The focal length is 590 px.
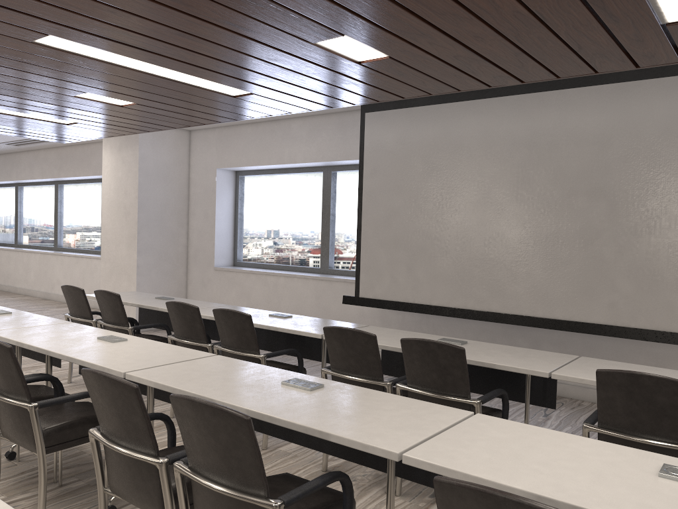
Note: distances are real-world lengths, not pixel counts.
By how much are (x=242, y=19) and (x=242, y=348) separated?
7.06ft

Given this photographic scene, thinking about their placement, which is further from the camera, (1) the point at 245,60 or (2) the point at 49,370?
(2) the point at 49,370

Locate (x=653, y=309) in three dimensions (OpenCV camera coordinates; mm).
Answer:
(2415, 418, 4514)

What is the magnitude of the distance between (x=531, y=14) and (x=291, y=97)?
2.11 m

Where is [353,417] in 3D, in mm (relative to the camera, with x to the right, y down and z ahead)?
(54, 614, 2211)

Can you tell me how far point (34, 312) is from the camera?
9.71m

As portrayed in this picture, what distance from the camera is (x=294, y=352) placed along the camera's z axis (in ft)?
13.6

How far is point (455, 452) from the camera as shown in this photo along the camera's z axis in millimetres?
1892

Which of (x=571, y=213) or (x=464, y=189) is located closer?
(x=571, y=213)

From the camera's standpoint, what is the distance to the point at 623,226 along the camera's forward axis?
4636 mm

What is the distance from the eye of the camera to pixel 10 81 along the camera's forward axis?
414 centimetres

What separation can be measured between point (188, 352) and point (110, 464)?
3.16 ft

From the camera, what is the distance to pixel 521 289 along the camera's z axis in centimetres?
514

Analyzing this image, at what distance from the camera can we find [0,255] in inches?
500

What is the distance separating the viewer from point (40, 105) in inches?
195

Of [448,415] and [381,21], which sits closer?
[448,415]

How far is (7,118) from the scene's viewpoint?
5.59 meters

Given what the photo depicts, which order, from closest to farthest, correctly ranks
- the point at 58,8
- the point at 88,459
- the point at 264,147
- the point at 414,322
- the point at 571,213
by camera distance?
1. the point at 58,8
2. the point at 88,459
3. the point at 571,213
4. the point at 414,322
5. the point at 264,147

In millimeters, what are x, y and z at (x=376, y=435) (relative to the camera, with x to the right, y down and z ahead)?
(129, 623, 2030)

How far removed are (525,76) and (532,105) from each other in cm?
157

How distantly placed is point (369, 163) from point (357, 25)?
3302 mm

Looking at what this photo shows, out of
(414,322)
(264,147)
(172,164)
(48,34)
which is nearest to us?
(48,34)

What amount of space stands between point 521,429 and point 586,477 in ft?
1.36
